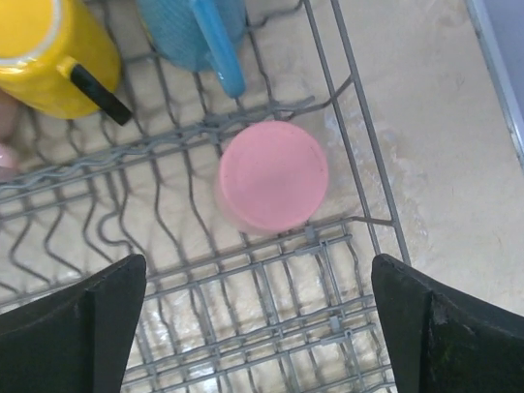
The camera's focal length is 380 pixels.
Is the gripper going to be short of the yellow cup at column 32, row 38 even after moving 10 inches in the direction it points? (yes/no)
no
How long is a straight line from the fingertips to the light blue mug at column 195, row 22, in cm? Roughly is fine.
around 19 centimeters
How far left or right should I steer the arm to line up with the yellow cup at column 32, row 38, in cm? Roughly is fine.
left by 14 centimeters
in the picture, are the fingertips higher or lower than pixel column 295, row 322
higher
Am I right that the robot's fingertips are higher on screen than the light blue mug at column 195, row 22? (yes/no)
no
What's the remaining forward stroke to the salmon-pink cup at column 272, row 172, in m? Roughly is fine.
around 0.07 meters
